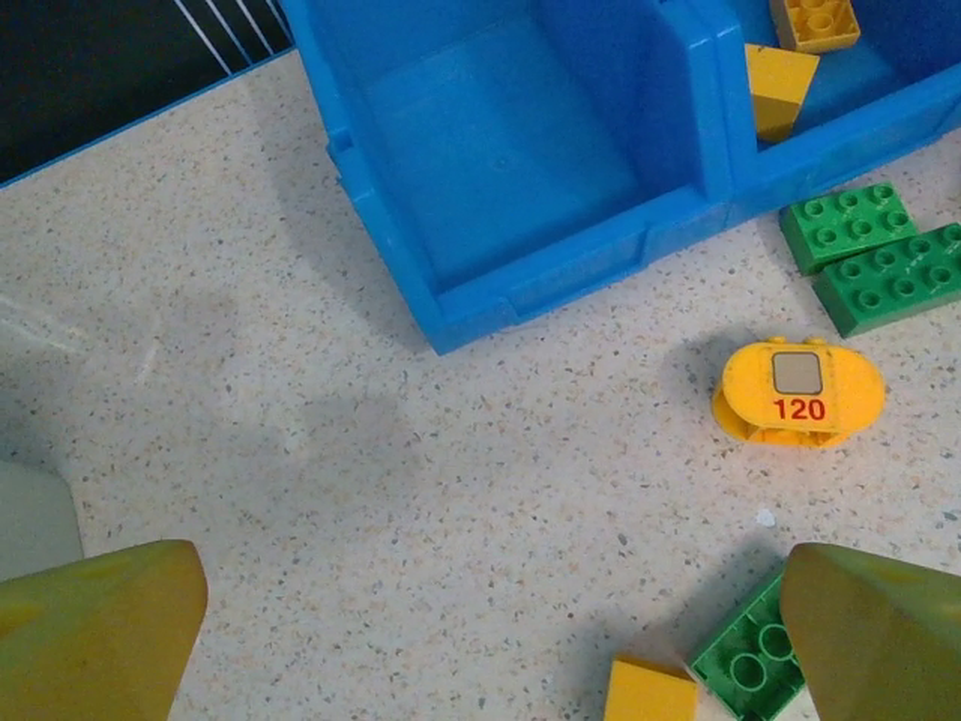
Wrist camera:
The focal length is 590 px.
The green brick near x=889, y=284 would vanish from the frame earliest under a pan in which direction, left or right?
left

Which side of the gripper, left or right, faces toward the green brick near x=889, y=284 in the camera image?
right

If the gripper moved a little to the left in this view, would it get closer to the green lego near x=835, y=226?
no

